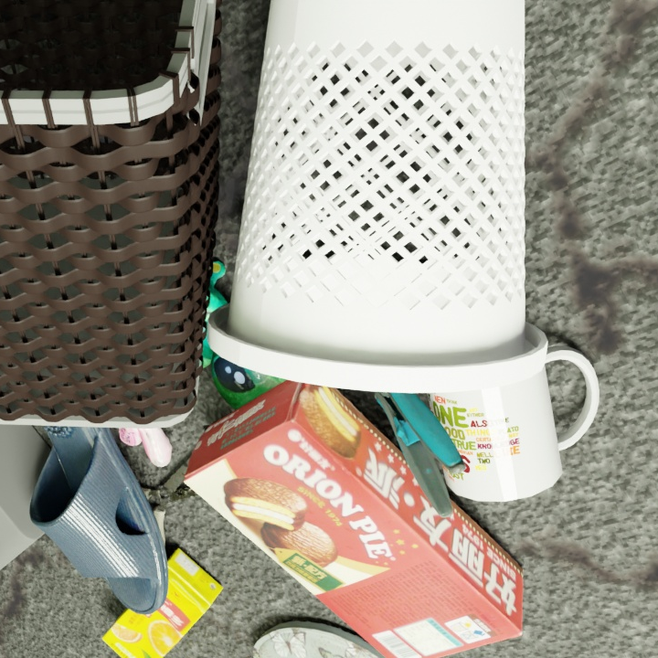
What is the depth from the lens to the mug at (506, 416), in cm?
54.3
